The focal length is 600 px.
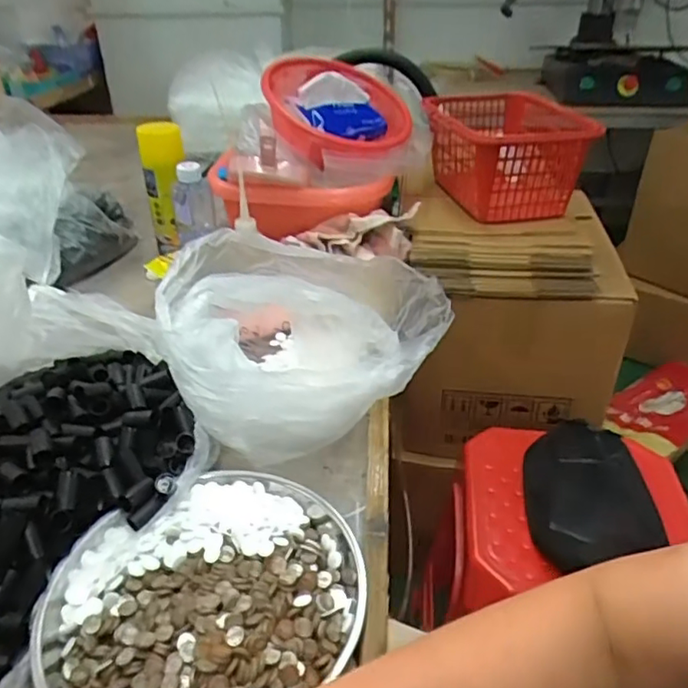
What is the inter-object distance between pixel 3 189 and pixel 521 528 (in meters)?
0.848

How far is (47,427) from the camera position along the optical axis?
1.727 ft

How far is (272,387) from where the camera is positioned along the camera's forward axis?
1.764ft

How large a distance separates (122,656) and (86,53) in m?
2.231

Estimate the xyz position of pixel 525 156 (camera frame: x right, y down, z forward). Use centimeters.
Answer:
(25.0, -25.7, 82.9)

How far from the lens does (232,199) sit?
865 millimetres

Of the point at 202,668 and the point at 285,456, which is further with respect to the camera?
the point at 285,456

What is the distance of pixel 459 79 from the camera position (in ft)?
6.707

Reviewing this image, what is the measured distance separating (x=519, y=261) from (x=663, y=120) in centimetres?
126.7

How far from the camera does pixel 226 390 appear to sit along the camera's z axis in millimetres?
526

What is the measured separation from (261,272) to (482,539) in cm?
40.8

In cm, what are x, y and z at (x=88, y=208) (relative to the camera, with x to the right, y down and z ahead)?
(-39.2, -20.9, 92.6)

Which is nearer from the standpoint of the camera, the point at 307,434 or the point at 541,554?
the point at 307,434

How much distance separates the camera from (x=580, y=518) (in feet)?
2.233

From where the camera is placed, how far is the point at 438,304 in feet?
2.034

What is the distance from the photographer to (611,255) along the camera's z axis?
83.1 centimetres

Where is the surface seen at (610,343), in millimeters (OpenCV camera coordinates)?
(392, -1, 887)

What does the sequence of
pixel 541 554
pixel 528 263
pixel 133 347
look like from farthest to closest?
pixel 528 263, pixel 541 554, pixel 133 347

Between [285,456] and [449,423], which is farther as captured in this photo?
[449,423]

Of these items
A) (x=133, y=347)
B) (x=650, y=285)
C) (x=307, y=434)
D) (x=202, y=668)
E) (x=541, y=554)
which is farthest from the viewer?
(x=650, y=285)

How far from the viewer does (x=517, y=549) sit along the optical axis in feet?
2.342

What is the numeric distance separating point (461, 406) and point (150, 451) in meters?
0.573

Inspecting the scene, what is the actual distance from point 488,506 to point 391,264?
0.349m
